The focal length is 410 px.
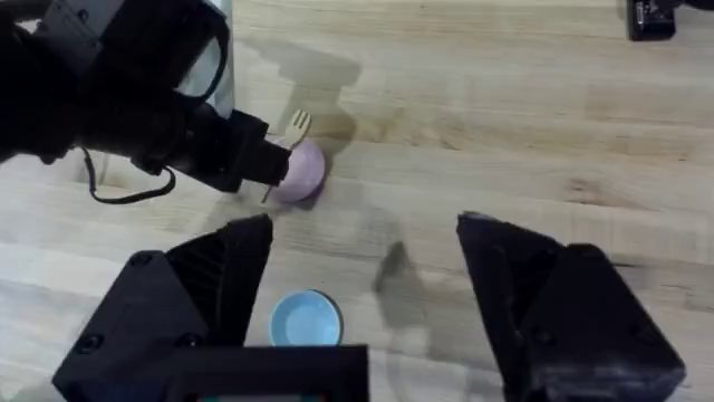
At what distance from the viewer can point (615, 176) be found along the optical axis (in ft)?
1.385

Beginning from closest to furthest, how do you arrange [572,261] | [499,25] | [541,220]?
[572,261]
[541,220]
[499,25]

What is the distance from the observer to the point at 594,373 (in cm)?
9.7

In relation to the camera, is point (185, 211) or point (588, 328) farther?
point (185, 211)

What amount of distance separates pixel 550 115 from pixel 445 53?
0.456 ft

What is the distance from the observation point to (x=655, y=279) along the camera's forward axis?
39.8cm

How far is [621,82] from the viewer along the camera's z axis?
0.440 metres

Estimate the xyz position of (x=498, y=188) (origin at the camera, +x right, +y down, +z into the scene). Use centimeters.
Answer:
(14.7, -0.7, 44.1)

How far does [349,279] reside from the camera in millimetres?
450

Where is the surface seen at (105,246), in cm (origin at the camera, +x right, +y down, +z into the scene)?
(-32.2, 6.4, 51.2)

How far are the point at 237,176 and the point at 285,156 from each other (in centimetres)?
5.9

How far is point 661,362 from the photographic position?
97mm

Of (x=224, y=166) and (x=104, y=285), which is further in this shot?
(x=104, y=285)

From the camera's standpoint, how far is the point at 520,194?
0.436 meters

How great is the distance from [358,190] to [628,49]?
0.334 metres

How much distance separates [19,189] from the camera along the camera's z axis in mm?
552

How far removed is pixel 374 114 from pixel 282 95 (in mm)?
120

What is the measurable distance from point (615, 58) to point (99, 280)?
0.656 metres

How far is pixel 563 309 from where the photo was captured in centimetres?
11.3

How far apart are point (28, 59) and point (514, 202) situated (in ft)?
1.347

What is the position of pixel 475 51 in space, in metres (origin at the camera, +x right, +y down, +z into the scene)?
(0.133, -0.167, 0.476)

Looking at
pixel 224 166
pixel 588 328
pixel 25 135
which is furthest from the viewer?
pixel 224 166

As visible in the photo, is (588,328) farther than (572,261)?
No
